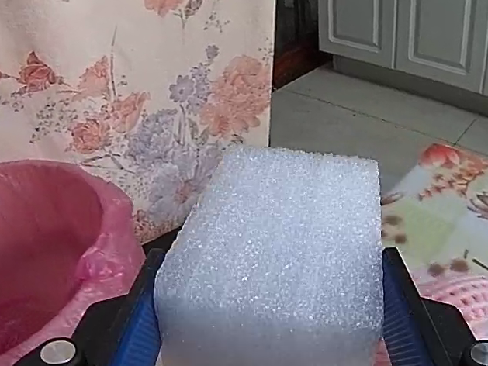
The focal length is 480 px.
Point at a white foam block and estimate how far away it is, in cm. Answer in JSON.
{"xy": [268, 288], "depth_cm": 10.3}
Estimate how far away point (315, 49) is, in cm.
222.3
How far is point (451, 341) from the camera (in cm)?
7.6
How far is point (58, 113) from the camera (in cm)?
46.9
